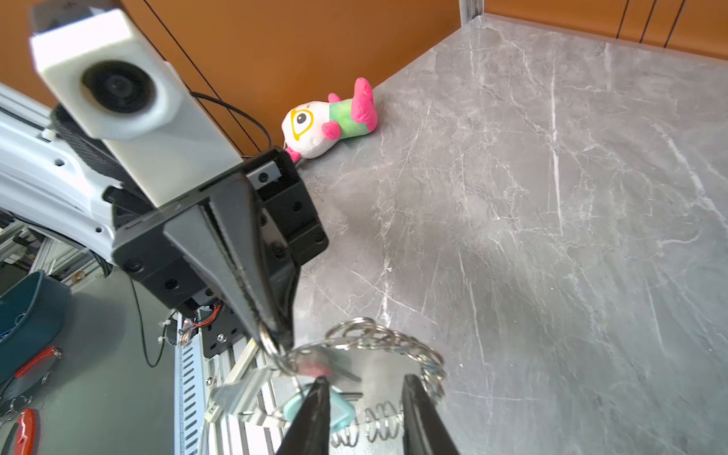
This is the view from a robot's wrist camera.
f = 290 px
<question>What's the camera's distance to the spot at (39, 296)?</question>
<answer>That's 21 inches.</answer>
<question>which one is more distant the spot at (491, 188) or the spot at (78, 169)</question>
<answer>The spot at (491, 188), by depth.</answer>
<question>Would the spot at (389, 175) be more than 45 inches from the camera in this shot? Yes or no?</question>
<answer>No.</answer>
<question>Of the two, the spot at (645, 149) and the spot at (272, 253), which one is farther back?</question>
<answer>I think the spot at (645, 149).</answer>
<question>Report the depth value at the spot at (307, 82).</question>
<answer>26 inches, roughly.</answer>
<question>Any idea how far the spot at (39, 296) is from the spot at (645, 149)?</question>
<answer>My estimate is 39 inches.</answer>
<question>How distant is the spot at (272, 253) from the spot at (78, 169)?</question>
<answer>I get 8 inches.</answer>
